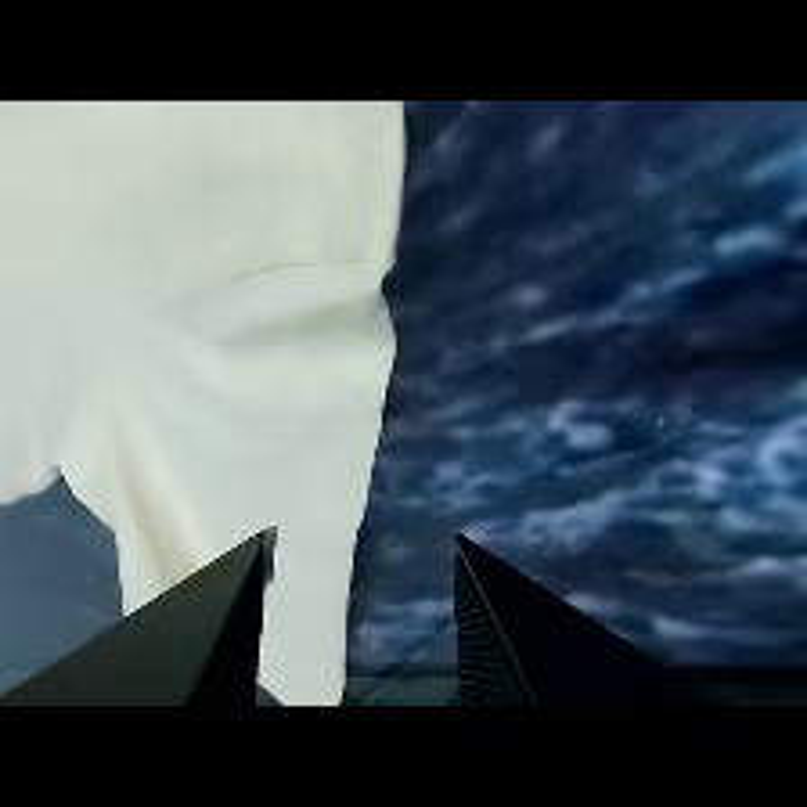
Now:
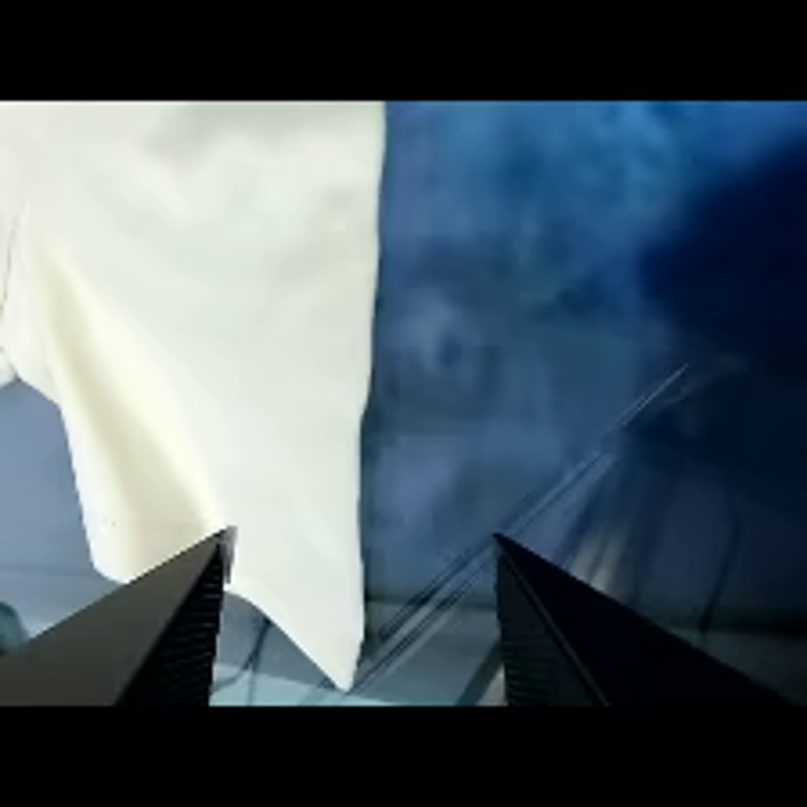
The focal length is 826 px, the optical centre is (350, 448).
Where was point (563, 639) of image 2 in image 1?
on the gripper
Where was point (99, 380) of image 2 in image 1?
[147, 497]
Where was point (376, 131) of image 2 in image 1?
[393, 356]
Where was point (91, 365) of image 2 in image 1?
[142, 485]
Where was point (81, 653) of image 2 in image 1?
on the gripper
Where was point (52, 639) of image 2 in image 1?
on the gripper
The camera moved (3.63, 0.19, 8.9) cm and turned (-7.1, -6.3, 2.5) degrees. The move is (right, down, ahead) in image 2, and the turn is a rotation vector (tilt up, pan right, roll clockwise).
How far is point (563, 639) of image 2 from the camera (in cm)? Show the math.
Same point in image 1: it moves with the camera, so can't triangulate
Estimated depth ≈ 12.7 cm
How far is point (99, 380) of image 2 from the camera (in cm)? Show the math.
Same point in image 1: (147, 497)
Lens distortion: small
Without the rotation = (147, 497) rotated by (7.1, 6.3, -2.5) degrees = (241, 401)
Shift in x = 241 - 99 = 142 px
Pixels from centre = 241 - 350 = -109 px
Depth = (focal length * move right - pixels from centre * move ahead) / shift = (826 * 3.63 - (-109) * 8.9) / 142 = (2998.38 - (-970.1)) / 142 = 3968.48 / 142 = 27.9 cm
